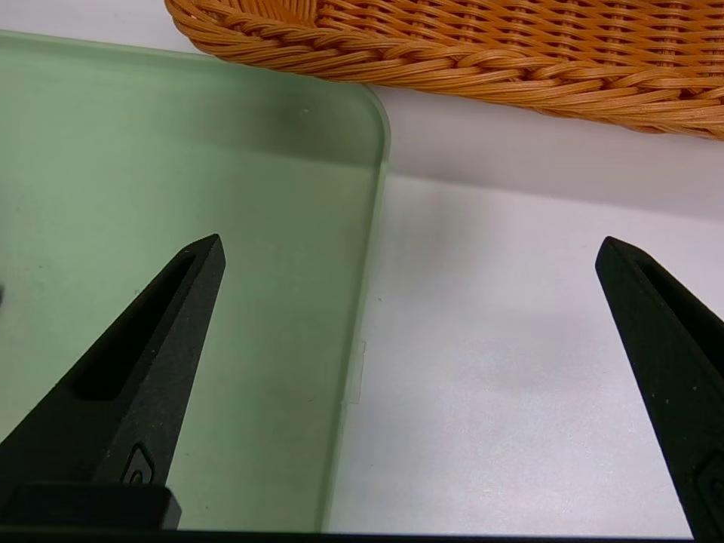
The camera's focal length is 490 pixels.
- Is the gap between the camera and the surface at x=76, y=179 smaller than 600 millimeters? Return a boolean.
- True
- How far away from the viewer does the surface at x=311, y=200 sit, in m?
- The camera is 0.255 meters from the surface at x=311, y=200.
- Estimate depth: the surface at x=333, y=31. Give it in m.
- Its depth is about 0.166 meters.
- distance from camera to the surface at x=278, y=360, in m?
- 0.244 meters.
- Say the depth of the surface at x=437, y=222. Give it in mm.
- 251 millimeters or so.
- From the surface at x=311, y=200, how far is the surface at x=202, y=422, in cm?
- Looks like 12.4 centimeters.
